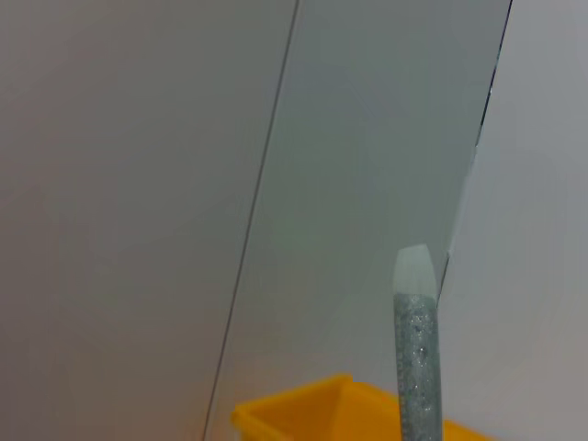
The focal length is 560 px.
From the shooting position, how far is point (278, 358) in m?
0.47

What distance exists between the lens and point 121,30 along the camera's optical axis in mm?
292

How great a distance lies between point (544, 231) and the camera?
0.67 metres

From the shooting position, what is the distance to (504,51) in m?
0.70

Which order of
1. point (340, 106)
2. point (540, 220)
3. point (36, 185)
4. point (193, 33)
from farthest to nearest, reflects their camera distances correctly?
point (540, 220)
point (340, 106)
point (193, 33)
point (36, 185)

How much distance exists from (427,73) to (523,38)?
0.20m

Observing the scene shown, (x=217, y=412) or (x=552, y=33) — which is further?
(x=552, y=33)

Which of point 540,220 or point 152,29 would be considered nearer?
point 152,29

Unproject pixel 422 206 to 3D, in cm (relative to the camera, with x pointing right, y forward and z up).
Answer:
(15.1, 62.9, 1.9)

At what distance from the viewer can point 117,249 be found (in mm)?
319

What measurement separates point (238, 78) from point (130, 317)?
0.17 m

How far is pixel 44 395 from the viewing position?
305 millimetres

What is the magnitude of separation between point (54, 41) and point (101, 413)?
21.2cm

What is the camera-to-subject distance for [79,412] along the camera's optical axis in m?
0.33

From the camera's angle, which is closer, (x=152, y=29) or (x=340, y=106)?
(x=152, y=29)

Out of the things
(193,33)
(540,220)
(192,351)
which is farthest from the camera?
(540,220)

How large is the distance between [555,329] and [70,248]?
0.57m

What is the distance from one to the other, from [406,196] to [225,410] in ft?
0.96

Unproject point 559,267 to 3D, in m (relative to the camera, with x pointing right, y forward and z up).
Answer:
(0.316, 0.657, -0.052)

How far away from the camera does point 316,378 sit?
526 millimetres

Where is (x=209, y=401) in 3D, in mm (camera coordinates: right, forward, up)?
(-57, 413, -131)

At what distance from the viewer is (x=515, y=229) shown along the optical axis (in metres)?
0.69

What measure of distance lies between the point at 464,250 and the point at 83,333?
529 mm
